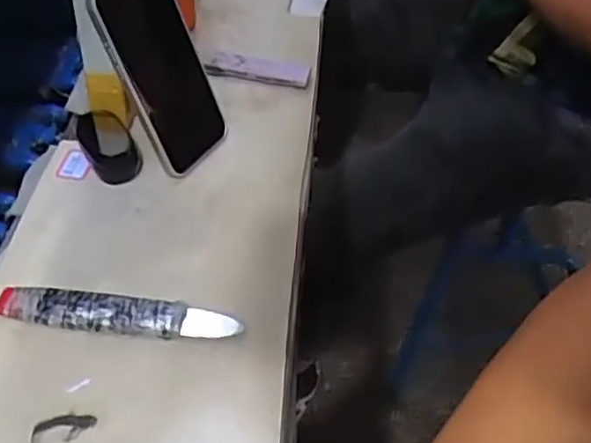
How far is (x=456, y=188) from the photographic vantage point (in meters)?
0.854

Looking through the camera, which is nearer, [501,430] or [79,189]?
[501,430]

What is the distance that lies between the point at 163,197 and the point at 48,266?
4.09 inches

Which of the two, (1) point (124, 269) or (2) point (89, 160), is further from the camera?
(2) point (89, 160)

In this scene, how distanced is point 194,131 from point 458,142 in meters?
0.389

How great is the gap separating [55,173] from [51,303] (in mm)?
150

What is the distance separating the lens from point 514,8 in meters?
0.843

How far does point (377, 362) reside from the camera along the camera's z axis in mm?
1248

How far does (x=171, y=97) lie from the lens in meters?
0.576

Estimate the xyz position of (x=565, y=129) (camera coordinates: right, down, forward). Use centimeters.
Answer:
(33.0, -11.2, 84.2)

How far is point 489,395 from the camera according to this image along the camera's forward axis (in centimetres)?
38.6

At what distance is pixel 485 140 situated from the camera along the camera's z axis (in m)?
0.855

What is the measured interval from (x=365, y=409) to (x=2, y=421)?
895mm

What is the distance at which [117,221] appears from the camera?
0.544 m

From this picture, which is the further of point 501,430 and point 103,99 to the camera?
point 103,99

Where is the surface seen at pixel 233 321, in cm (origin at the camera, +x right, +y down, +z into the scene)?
(-4.2, 6.8, 47.4)

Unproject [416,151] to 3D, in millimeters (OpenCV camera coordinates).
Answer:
(148, -87, 850)

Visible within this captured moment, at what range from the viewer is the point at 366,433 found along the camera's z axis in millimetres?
1224

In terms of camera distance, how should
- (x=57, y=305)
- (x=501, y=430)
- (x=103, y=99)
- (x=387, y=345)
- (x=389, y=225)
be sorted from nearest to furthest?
(x=501, y=430) < (x=57, y=305) < (x=103, y=99) < (x=389, y=225) < (x=387, y=345)

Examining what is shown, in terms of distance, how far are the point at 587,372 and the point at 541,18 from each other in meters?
0.558

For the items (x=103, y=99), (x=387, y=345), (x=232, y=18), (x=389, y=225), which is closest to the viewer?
(x=103, y=99)

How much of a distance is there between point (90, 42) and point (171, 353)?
261 millimetres

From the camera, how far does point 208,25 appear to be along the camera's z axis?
77.7 centimetres
